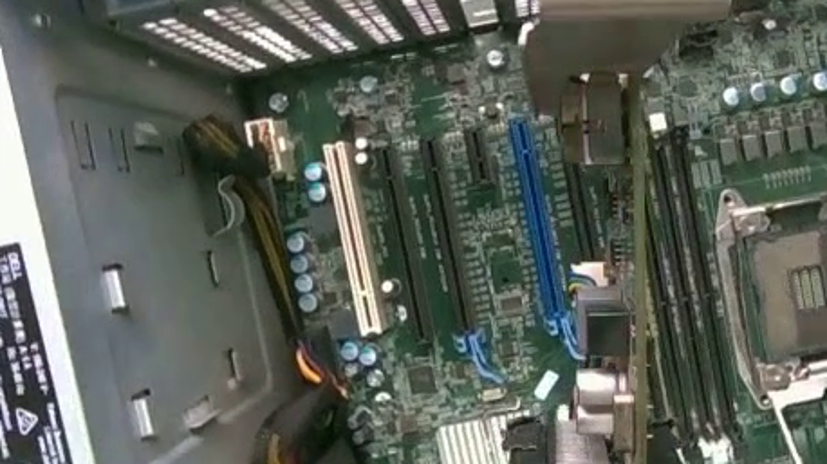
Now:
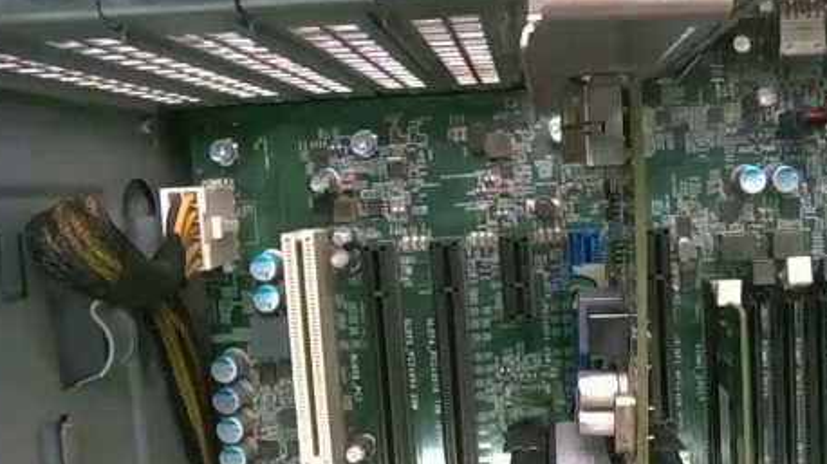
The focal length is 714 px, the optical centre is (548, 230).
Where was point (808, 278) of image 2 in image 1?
[664, 126]
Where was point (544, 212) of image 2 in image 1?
[491, 113]
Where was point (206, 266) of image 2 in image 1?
[278, 168]
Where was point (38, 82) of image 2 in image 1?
[182, 48]
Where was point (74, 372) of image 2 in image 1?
[213, 226]
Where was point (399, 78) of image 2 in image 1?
[386, 31]
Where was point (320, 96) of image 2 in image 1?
[336, 56]
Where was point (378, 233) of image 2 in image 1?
[385, 142]
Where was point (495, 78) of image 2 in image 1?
[446, 26]
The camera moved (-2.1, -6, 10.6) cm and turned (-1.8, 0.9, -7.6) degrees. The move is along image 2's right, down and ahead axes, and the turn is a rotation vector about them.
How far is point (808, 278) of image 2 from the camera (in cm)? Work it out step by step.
Same point in image 1: (664, 126)
Lens distortion: small
With the camera's turn undone = (664, 126) rotated by (1.8, -0.9, 7.6) degrees = (667, 119)
Shift in y = 119 − 278 = -159 px
Pixels from centre = 119 − 230 = -111 px
Depth = (focal length × move down − pixels from centre × move ahead) ÷ shift = (714 × (-6) − (-111) × 10.6) ÷ (-159) = (-4284 − (-1176.6)) ÷ (-159) = -3107.4 ÷ (-159) = 19.5 cm
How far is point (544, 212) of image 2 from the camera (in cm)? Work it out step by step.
Same point in image 1: (491, 113)
Lens distortion: small
With the camera's turn undone = (491, 113) rotated by (1.8, -0.9, 7.6) degrees = (497, 82)
Shift in y = 82 − 212 = -130 px
Pixels from centre = 82 − 230 = -148 px
Depth = (focal length × move down − pixels from centre × move ahead) ÷ shift = (714 × (-6) − (-148) × 10.6) ÷ (-130) = (-4284 − (-1568.8)) ÷ (-130) = -2715.2 ÷ (-130) = 20.9 cm
